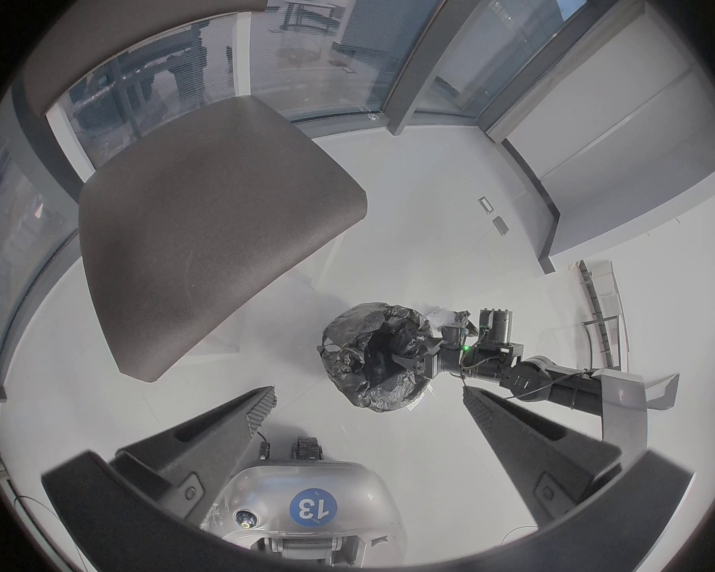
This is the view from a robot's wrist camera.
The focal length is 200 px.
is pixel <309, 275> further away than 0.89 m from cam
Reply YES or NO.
NO.
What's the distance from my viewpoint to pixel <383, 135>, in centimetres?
103.5 cm.
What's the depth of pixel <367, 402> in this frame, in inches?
14.9 in.
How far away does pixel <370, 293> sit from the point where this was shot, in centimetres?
72.9 cm.
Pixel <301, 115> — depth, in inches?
30.1 in.
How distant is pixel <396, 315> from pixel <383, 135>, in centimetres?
111.4 cm.
